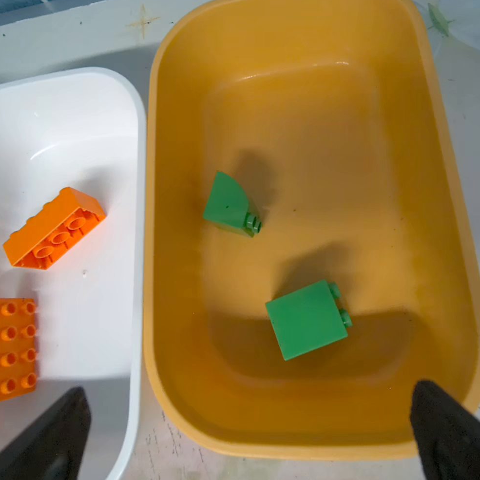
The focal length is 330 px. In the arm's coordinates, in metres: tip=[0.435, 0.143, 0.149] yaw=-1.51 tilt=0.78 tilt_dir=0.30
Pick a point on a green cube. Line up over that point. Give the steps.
Green cube: at (308, 319)
Spot straight below the gripper: (281, 356)
Offset right in the picture: about 0.016 m
Offset up in the picture: about 0.018 m
Picture right, in the arm's axes = (cos(yaw), sin(yaw)) = (cos(-1.51), sin(-1.51)) = (0.061, -0.998)
Picture up, in the arm's axes = (-sin(yaw), cos(yaw)) = (0.998, 0.061)
Move = offset right * picture right + offset up * picture up = 0.016 * (0.061, -0.998) + 0.018 * (0.998, 0.061) = (0.019, -0.015) m
Goal = tip + move = (0.435, 0.143) + (0.019, -0.015) = (0.454, 0.128) m
Distance to move = sqrt(0.019^2 + (-0.015)^2) = 0.024 m
Lined up before the move (within 0.02 m)? 0.024 >= 0.02, so no
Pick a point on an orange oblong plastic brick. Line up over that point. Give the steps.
Orange oblong plastic brick: at (68, 218)
Spot straight below the gripper: (281, 356)
Offset right in the picture: about -0.155 m
Offset up in the picture: about 0.085 m
Picture right, in the arm's axes = (cos(yaw), sin(yaw)) = (cos(-1.51), sin(-1.51)) = (0.061, -0.998)
Picture up, in the arm's axes = (-sin(yaw), cos(yaw)) = (0.998, 0.061)
Move = offset right * picture right + offset up * picture up = -0.155 * (0.061, -0.998) + 0.085 * (0.998, 0.061) = (0.075, 0.160) m
Goal = tip + move = (0.435, 0.143) + (0.075, 0.160) = (0.510, 0.303) m
Distance to move = sqrt(0.075^2 + 0.160^2) = 0.177 m
Lined up before the move (within 0.02 m)? 0.177 >= 0.02, so no
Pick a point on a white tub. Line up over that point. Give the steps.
White tub: at (42, 135)
Spot straight below the gripper: (281, 356)
Offset right in the picture: about -0.194 m
Offset up in the picture: about 0.154 m
Picture right, in the arm's axes = (cos(yaw), sin(yaw)) = (cos(-1.51), sin(-1.51)) = (0.061, -0.998)
Picture up, in the arm's axes = (-sin(yaw), cos(yaw)) = (0.998, 0.061)
Move = offset right * picture right + offset up * picture up = -0.194 * (0.061, -0.998) + 0.154 * (0.998, 0.061) = (0.142, 0.203) m
Goal = tip + move = (0.435, 0.143) + (0.142, 0.203) = (0.577, 0.346) m
Distance to move = sqrt(0.142^2 + 0.203^2) = 0.248 m
Lined up before the move (within 0.02 m)? 0.248 >= 0.02, so no
